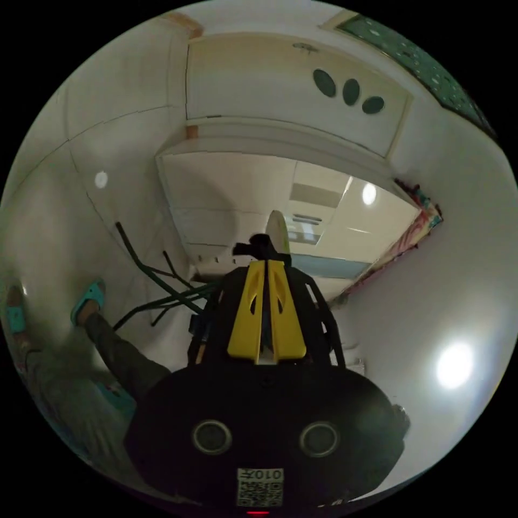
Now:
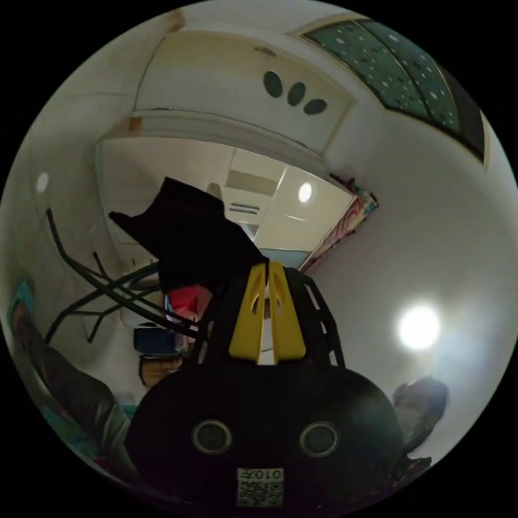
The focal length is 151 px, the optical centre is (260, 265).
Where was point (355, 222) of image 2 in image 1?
[419, 236]
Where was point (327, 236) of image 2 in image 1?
[390, 248]
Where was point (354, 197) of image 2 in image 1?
[419, 210]
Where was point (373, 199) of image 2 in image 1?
[438, 212]
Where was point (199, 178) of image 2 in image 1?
[262, 189]
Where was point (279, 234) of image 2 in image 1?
[340, 245]
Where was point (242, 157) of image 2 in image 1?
[305, 169]
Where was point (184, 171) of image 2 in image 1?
[246, 182]
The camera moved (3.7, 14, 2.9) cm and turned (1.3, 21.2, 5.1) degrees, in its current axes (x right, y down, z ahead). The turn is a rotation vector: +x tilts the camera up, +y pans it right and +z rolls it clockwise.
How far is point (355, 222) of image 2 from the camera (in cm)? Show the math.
In image 1: (419, 236)
Lens distortion: too large to triangulate
Depth by eye ≈ 219.0 cm
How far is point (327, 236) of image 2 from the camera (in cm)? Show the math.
In image 1: (390, 248)
Lens distortion: too large to triangulate
Depth by eye ≈ 232.1 cm
